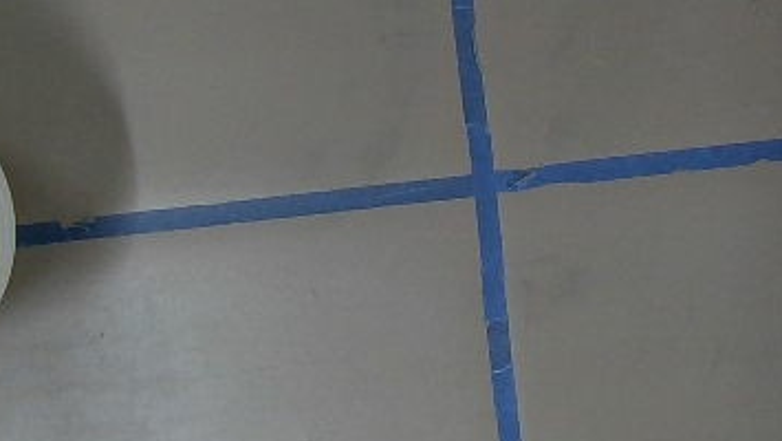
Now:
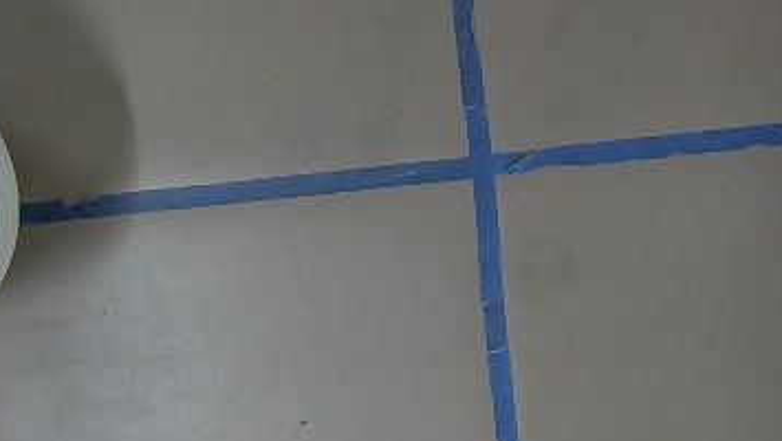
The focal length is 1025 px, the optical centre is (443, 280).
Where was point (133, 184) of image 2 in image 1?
[131, 204]
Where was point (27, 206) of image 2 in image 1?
[24, 228]
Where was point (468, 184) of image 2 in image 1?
[470, 201]
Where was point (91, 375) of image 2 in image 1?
[90, 399]
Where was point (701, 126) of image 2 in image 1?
[705, 142]
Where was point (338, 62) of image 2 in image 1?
[337, 80]
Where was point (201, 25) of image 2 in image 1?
[199, 44]
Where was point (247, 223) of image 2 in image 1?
[247, 244]
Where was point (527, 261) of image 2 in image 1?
[530, 279]
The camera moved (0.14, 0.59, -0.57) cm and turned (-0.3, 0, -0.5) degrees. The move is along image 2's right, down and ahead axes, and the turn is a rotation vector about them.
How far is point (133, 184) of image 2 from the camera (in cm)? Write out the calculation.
Same point in image 1: (131, 204)
Lens distortion: small
Corrected for the turn = (131, 204) rotated by (0.3, 0, 0.5) degrees = (132, 196)
Shift in y = 196 - 184 = 12 px
Pixels from centre = 196 - 280 = -84 px
Depth = (focal length * move down - pixels from centre * move ahead) / shift = (1025 * 0.59 - (-84) * (-0.57)) / 12 = (604.75 - 47.88) / 12 = 556.87 / 12 = 46.4 cm
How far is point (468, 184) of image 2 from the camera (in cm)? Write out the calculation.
Same point in image 1: (470, 201)
Lens distortion: small
Corrected for the turn = (470, 201) rotated by (0.3, 0, 0.5) degrees = (471, 196)
Shift in y = 196 - 184 = 12 px
Pixels from centre = 196 - 280 = -84 px
Depth = (focal length * move down - pixels from centre * move ahead) / shift = (1025 * 0.59 - (-84) * (-0.57)) / 12 = (604.75 - 47.88) / 12 = 556.87 / 12 = 46.4 cm
